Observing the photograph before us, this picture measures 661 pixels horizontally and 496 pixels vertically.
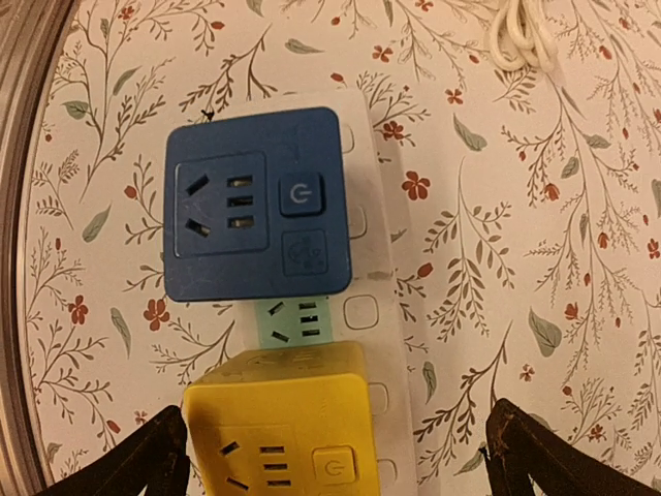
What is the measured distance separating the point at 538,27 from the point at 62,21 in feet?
1.30

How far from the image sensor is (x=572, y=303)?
186 mm

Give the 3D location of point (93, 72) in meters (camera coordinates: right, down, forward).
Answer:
(-0.185, -0.134, 0.208)

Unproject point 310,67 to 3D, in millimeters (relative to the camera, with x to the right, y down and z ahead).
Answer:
(-14, -113, 204)

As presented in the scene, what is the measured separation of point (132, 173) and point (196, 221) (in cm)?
13.3

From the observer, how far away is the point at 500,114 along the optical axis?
0.20 m

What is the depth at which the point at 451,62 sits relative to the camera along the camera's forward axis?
20.5 centimetres

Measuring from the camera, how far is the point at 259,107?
0.18 meters

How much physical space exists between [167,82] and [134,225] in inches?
3.94

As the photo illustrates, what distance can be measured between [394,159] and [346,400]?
0.14 metres

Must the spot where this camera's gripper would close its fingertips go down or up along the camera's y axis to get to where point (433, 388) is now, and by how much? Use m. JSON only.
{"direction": "down", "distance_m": 0.027}

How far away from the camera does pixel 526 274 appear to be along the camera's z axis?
0.620 feet

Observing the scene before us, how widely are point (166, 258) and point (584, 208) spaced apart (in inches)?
9.45

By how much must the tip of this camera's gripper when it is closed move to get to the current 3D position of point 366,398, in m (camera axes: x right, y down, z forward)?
(0.009, -0.008, 0.003)

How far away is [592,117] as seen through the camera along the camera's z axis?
0.20 meters

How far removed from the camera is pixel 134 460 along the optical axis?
0.06 metres

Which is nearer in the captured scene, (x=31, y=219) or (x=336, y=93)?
(x=336, y=93)

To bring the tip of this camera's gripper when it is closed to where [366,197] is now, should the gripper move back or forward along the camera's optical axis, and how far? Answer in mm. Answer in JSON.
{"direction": "forward", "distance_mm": 71}

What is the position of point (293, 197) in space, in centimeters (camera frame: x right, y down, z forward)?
(-1.1, -1.4, 10.1)

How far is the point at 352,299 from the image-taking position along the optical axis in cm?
15.8

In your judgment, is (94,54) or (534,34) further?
(94,54)

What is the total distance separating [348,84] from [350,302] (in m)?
0.13

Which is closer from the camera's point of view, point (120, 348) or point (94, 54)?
point (120, 348)

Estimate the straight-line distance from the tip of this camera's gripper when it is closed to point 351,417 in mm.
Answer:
5

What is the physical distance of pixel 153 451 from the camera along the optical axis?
0.07 meters
